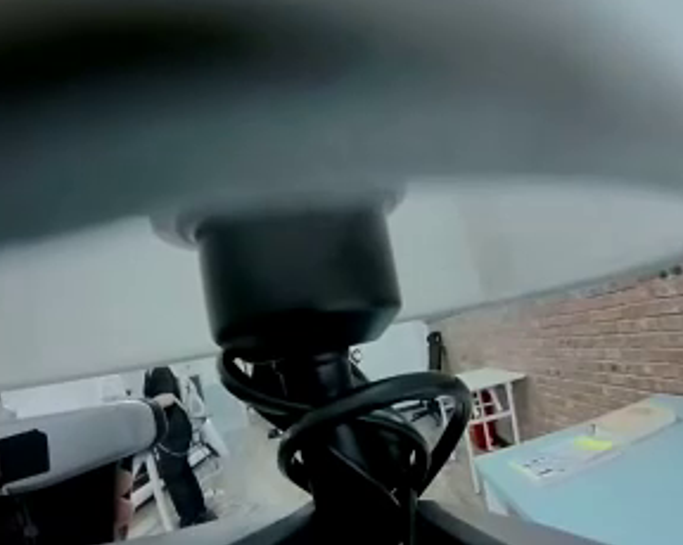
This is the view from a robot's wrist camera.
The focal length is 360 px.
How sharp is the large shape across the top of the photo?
Very blurry and out of focus
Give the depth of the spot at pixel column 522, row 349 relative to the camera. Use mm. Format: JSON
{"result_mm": 2196}
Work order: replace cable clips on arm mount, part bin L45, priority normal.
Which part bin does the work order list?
Bin L45
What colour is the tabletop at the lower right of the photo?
The tabletop is light blue.
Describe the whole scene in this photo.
A wide, blurry grey shape fills the top of the view, with a dark mount and looped cables hanging in the middle. Behind it is a room with a brick wall, a table with papers on it and a small white stand. Someone in dark clothing appears to be standing towards the left.
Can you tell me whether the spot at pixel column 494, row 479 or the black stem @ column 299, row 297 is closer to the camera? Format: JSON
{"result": "black stem @ column 299, row 297"}
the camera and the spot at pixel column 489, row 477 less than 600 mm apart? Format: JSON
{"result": false}
